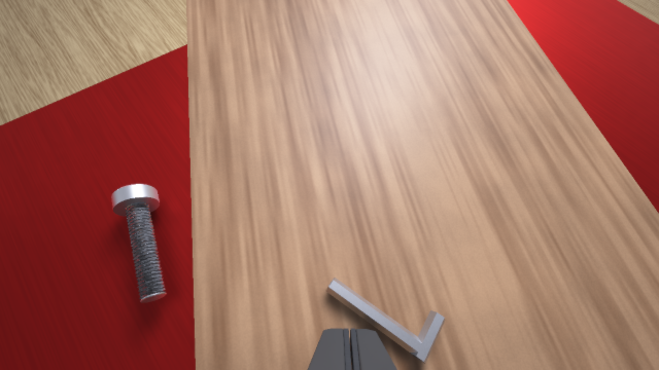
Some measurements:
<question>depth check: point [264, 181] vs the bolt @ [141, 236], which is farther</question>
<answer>Point [264, 181]</answer>
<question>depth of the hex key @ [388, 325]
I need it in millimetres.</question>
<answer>130 millimeters</answer>
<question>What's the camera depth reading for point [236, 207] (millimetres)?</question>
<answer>155 millimeters</answer>
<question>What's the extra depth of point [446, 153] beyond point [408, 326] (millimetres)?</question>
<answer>42 millimeters</answer>
